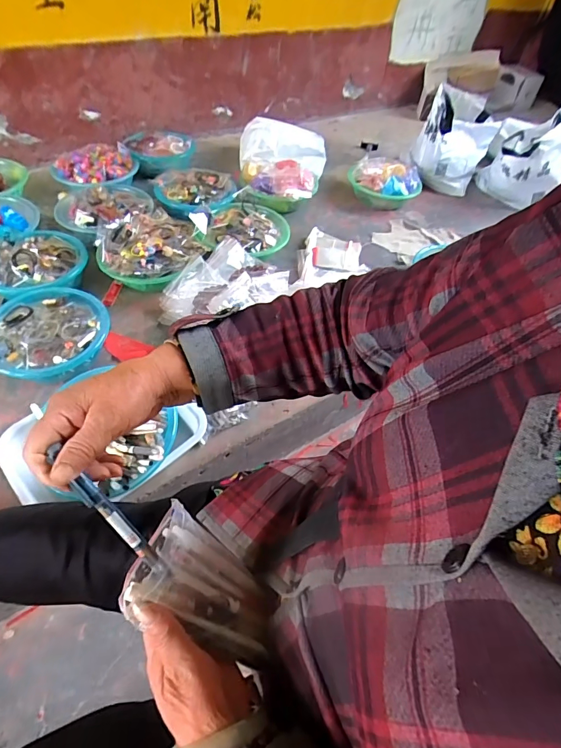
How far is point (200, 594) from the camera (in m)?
0.334
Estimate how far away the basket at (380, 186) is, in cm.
130.1
